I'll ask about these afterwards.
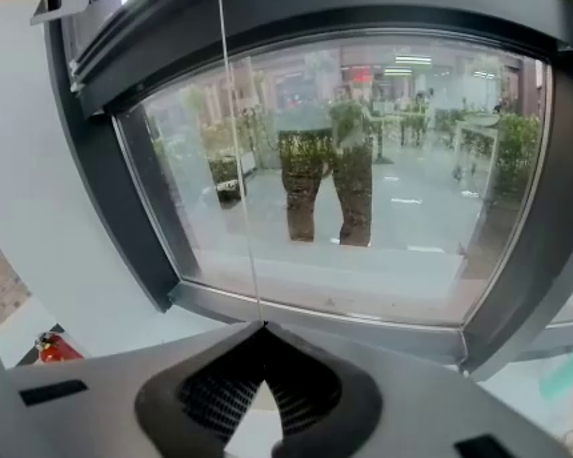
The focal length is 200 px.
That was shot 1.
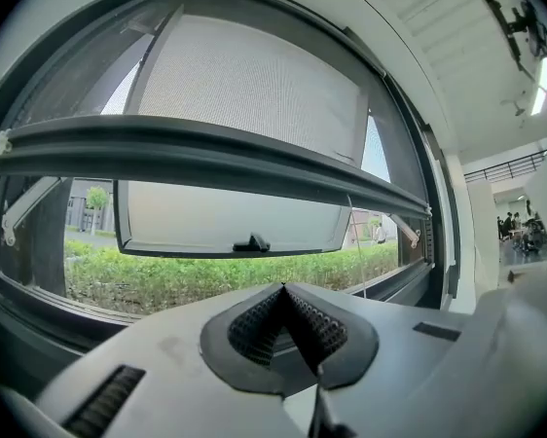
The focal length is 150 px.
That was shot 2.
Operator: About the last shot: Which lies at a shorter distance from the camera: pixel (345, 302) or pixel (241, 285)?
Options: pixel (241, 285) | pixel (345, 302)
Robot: pixel (345, 302)
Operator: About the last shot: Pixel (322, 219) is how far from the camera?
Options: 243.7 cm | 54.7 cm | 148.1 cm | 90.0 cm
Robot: 54.7 cm
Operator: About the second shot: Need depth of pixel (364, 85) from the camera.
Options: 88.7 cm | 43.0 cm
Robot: 43.0 cm
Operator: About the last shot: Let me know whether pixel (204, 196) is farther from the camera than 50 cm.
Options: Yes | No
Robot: No
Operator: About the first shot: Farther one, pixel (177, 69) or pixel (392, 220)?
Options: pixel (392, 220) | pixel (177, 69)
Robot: pixel (392, 220)
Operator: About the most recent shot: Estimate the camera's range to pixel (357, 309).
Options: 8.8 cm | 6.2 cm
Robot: 6.2 cm
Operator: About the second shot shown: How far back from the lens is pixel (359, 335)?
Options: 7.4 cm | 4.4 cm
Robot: 4.4 cm
